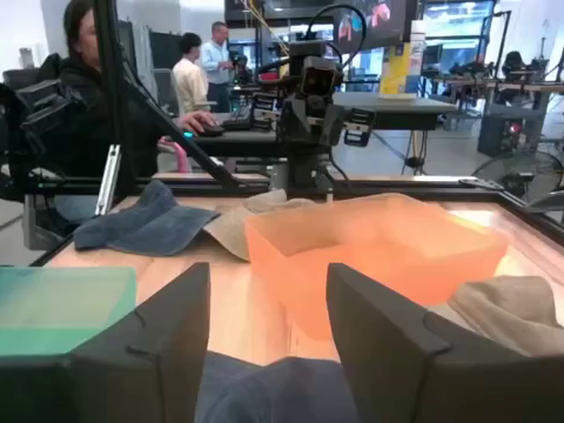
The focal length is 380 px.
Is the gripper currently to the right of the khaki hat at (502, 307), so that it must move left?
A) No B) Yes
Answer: A)
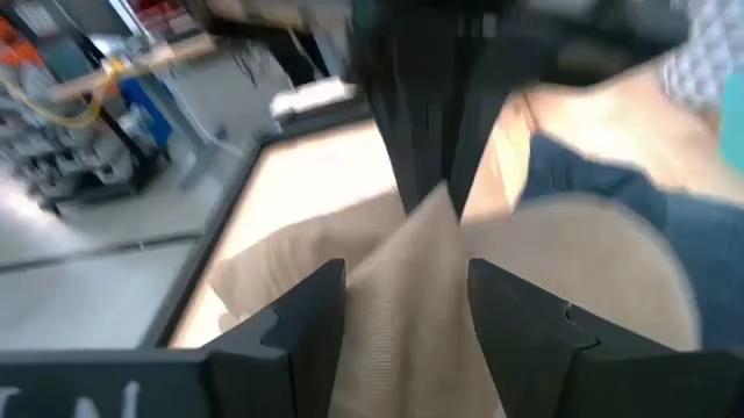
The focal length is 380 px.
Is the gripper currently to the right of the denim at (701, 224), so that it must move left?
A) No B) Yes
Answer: A)
